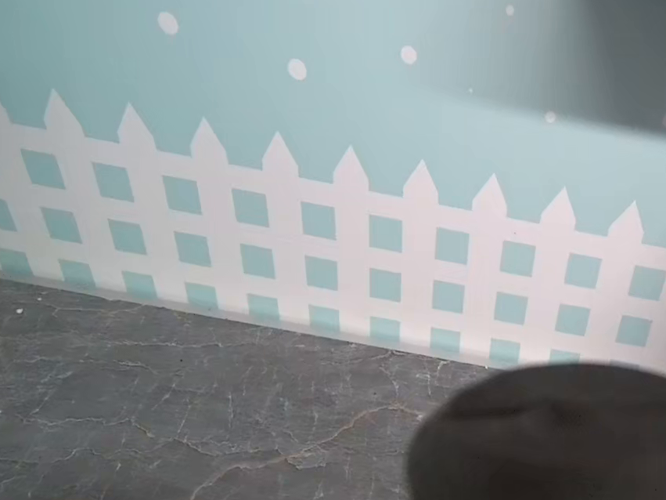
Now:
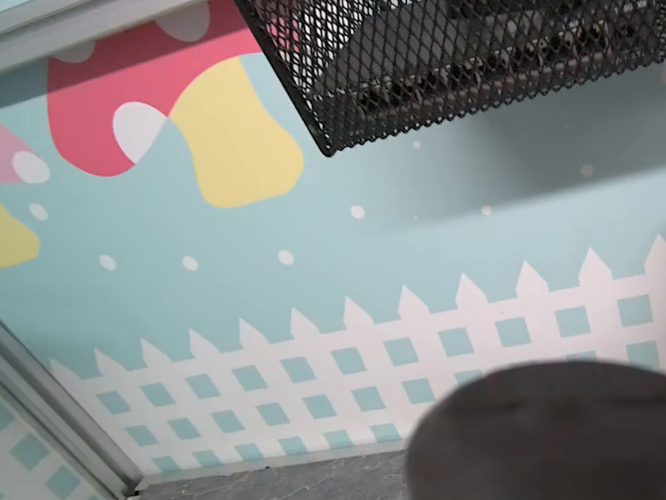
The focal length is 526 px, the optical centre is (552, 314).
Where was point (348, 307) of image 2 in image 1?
[346, 159]
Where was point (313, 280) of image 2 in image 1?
[319, 109]
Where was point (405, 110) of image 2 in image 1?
out of view
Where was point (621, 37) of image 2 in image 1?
out of view
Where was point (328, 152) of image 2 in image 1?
out of view
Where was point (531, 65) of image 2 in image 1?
out of view
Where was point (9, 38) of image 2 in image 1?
out of view
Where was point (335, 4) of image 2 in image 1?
out of view
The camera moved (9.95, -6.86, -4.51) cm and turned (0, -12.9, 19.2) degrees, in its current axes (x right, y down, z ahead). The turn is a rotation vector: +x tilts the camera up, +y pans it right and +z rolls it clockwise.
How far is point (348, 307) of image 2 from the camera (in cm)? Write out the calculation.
In image 1: (346, 159)
Lens distortion: small, but non-square pixels can throw off triangulation
Depth ≈ 51.7 cm
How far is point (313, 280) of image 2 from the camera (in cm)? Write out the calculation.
In image 1: (319, 109)
Lens distortion: small, but non-square pixels can throw off triangulation
Depth ≈ 50.3 cm
